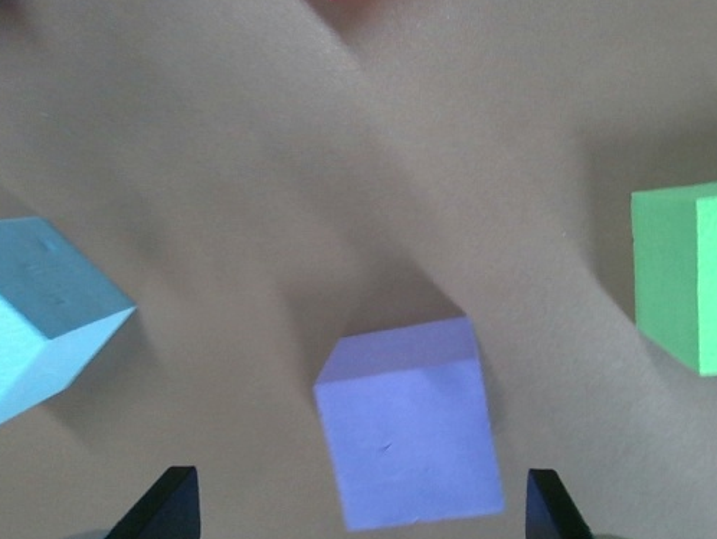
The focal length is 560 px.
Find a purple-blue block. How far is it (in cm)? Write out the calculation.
Pixel: (400, 392)
Opposite edges: (327, 441), (487, 413)
Size in the image = √((487 − 327)² + (441 − 413)²) = 162 px
True size ≈ 5.9 cm
Depth = focal length × true size / size in the image = 560 × 5.9 / 162 = 20.4 cm
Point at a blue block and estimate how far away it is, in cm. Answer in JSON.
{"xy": [23, 309], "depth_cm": 20.4}
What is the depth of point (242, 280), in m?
0.253
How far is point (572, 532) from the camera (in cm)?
11.8
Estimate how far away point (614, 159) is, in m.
0.233
